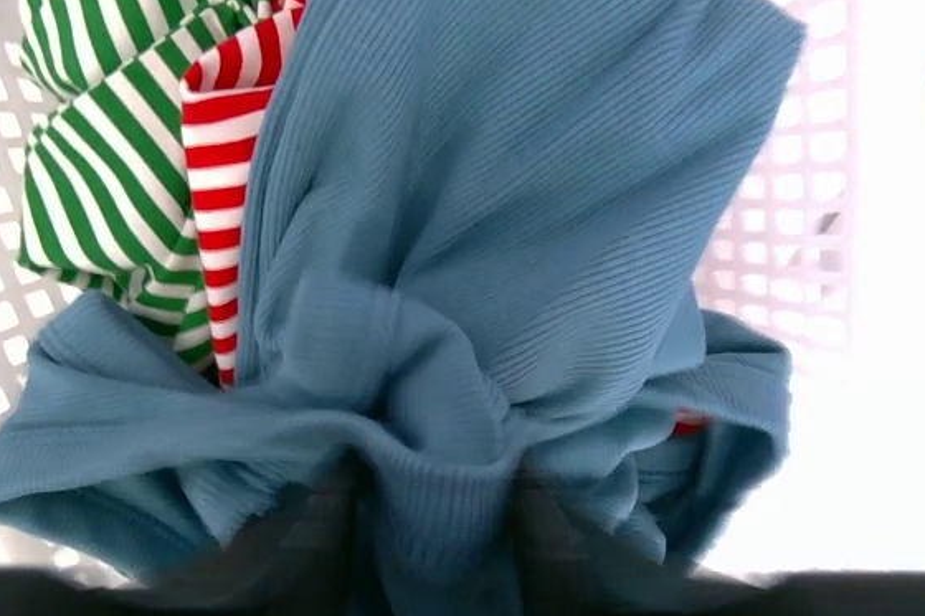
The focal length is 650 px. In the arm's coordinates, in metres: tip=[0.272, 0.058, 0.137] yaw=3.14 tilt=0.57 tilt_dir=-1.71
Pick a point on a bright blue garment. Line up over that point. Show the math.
Bright blue garment: pixel (501, 161)
Going straight down, the gripper lands at: (438, 456)
Gap right in the picture ≈ 0.013 m
Gap up in the picture ≈ 0.065 m
Picture right, in the arm's axes = (cos(yaw), sin(yaw)) = (cos(3.14), sin(3.14)) = (-1.000, 0.002)
Picture up, in the arm's axes = (-sin(yaw), cos(yaw)) = (-0.002, -1.000)
Move = gap right × picture right + gap up × picture up = 0.013 × (-1.000, 0.002) + 0.065 × (-0.002, -1.000) = (-0.013, -0.065) m
Goal = tip + move = (0.272, 0.058) + (-0.013, -0.065) = (0.259, -0.007) m
Distance to move = √((-0.013)² + (-0.065)²) = 0.066 m
Lined up before the move (within 0.02 m)? 0.066 ≥ 0.02, so no
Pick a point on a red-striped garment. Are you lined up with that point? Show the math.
Red-striped garment: pixel (225, 90)
Going straight down, the gripper lands at: (438, 456)
Gap right in the picture ≈ -0.045 m
Gap up in the picture ≈ 0.080 m
Picture right, in the arm's axes = (cos(yaw), sin(yaw)) = (cos(3.14), sin(3.14)) = (-1.000, 0.002)
Picture up, in the arm's axes = (-sin(yaw), cos(yaw)) = (-0.002, -1.000)
Move = gap right × picture right + gap up × picture up = -0.045 × (-1.000, 0.002) + 0.080 × (-0.002, -1.000) = (0.045, -0.080) m
Goal = tip + move = (0.272, 0.058) + (0.045, -0.080) = (0.317, -0.022) m
Distance to move = √(0.045² + (-0.080)²) = 0.092 m
Lined up (within 0.02 m)? 0.092 ≥ 0.02, so no
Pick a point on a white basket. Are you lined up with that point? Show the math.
White basket: pixel (777, 263)
Going straight down, the gripper lands at: (438, 456)
Gap right in the picture ≈ 0.108 m
Gap up in the picture ≈ 0.038 m
Picture right, in the arm's axes = (cos(yaw), sin(yaw)) = (cos(3.14), sin(3.14)) = (-1.000, 0.002)
Picture up, in the arm's axes = (-sin(yaw), cos(yaw)) = (-0.002, -1.000)
Move = gap right × picture right + gap up × picture up = 0.108 × (-1.000, 0.002) + 0.038 × (-0.002, -1.000) = (-0.108, -0.038) m
Goal = tip + move = (0.272, 0.058) + (-0.108, -0.038) = (0.164, 0.020) m
Distance to move = √((-0.108)² + (-0.038)²) = 0.114 m
Lined up (within 0.02 m)? 0.114 ≥ 0.02, so no
